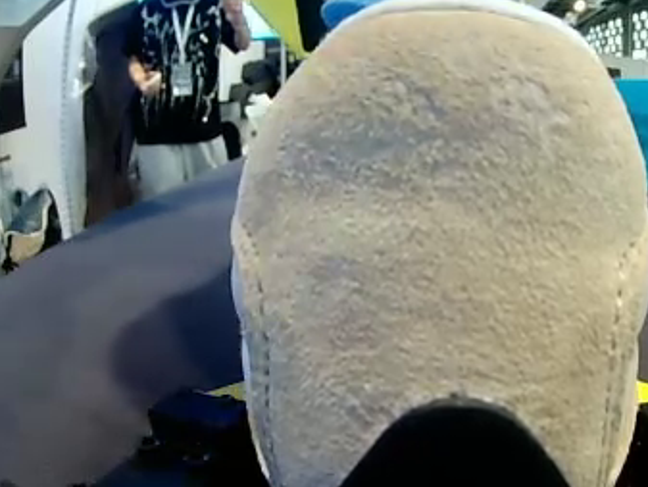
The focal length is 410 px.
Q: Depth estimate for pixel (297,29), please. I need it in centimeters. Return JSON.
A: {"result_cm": 10.0}
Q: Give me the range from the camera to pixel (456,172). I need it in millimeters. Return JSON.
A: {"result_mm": 49}
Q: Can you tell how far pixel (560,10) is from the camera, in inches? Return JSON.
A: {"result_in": 212.5}
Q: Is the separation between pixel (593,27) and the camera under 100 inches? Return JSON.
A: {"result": false}
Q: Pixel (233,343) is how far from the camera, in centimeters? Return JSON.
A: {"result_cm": 19.4}
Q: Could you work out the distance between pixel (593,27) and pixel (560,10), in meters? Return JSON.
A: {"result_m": 0.680}
